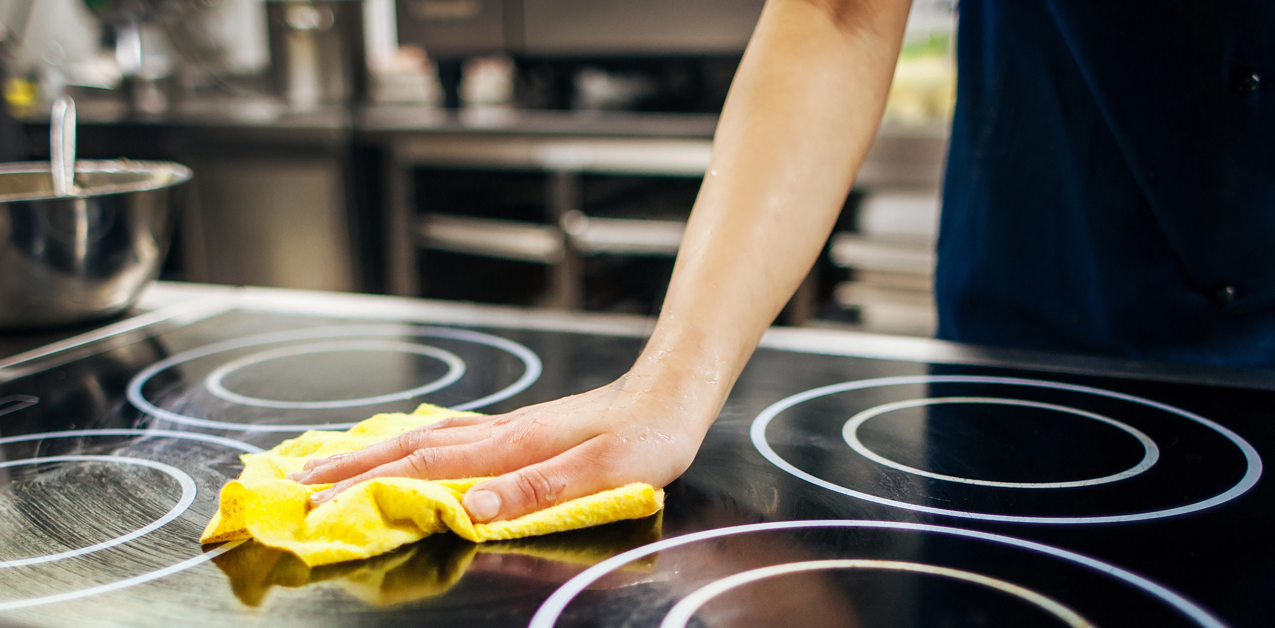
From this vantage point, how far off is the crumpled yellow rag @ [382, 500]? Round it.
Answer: 0.48 m
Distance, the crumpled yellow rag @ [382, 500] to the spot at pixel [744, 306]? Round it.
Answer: 0.22 m
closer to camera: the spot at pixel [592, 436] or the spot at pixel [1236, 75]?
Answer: the spot at pixel [592, 436]
